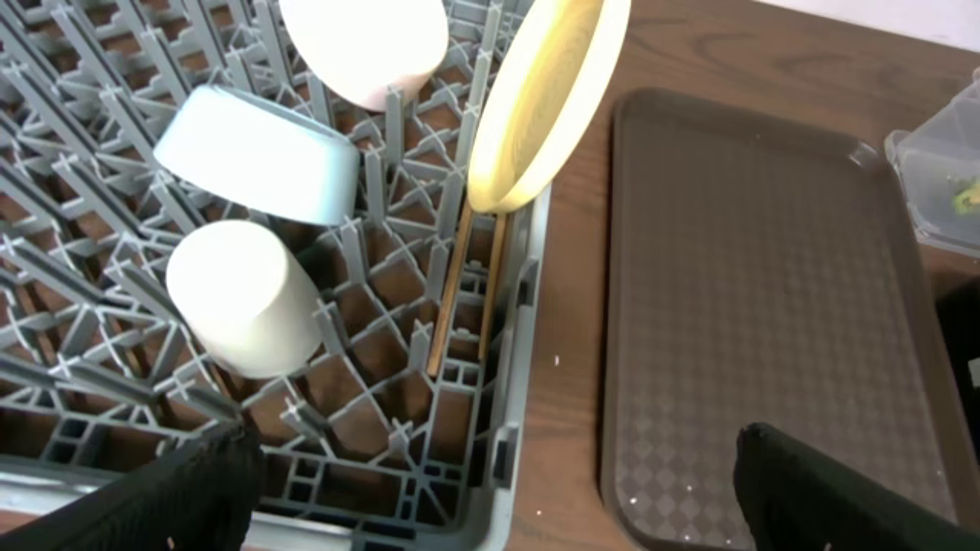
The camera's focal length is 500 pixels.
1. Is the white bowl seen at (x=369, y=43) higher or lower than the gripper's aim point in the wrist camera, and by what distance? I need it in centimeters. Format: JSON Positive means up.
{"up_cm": 6.7}
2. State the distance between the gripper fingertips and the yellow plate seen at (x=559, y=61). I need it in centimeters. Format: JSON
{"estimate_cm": 31.4}
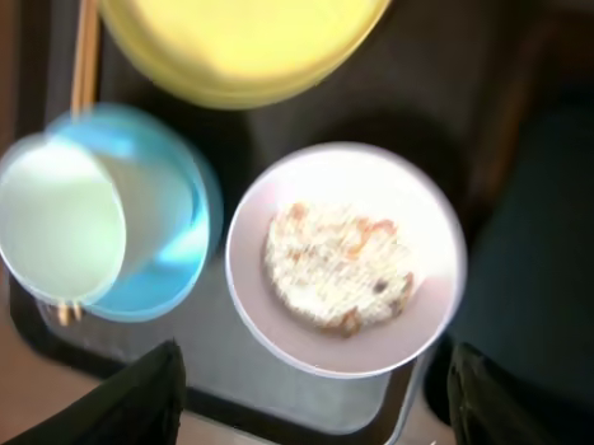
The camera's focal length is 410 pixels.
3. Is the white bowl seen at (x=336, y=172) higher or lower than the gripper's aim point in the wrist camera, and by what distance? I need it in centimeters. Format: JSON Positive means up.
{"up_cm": 0.5}
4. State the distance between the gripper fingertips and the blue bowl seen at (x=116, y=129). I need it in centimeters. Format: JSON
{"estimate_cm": 18.8}
